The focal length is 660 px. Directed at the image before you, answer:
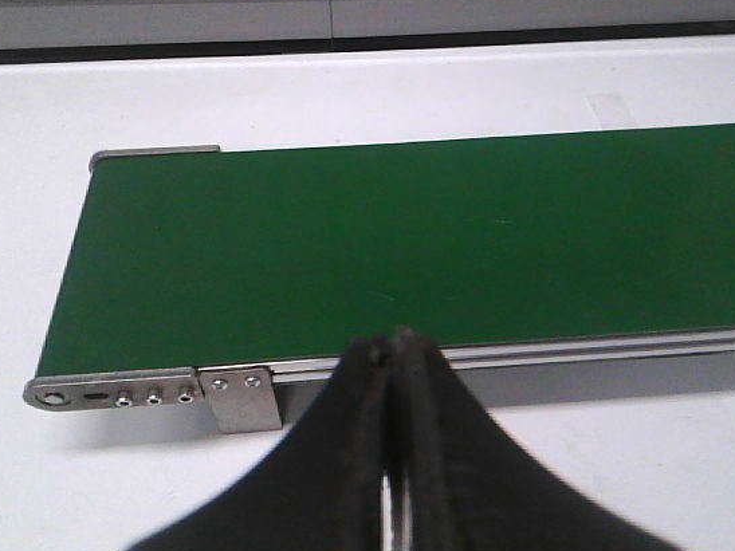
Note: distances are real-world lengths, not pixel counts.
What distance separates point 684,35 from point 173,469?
0.58m

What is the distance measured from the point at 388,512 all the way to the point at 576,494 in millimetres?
150

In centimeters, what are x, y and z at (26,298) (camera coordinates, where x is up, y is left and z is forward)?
(-1.4, 21.4, 42.7)

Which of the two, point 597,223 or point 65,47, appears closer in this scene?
point 597,223

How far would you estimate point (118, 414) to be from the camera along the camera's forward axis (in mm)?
389

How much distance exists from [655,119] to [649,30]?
0.439ft

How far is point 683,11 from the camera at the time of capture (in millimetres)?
593

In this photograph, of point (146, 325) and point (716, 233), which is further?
point (716, 233)

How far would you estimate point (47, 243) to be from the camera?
45.5cm

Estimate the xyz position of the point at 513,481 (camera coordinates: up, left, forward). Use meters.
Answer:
(-0.021, -0.015, 0.069)

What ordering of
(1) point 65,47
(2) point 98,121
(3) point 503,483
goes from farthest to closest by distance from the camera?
(1) point 65,47 > (2) point 98,121 > (3) point 503,483

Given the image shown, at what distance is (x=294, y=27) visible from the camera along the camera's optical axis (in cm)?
58.4

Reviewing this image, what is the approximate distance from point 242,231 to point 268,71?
25.0 cm

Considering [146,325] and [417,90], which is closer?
[146,325]

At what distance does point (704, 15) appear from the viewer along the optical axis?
597 mm

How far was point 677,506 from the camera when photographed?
353mm

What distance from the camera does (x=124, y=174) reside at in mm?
408

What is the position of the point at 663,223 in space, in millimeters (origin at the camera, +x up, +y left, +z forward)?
(31, -173, 383)

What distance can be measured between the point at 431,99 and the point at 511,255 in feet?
0.75

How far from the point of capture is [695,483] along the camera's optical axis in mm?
361

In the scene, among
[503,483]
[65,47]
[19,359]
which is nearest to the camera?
[503,483]

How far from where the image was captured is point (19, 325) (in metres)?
0.42

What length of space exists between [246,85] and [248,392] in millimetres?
319
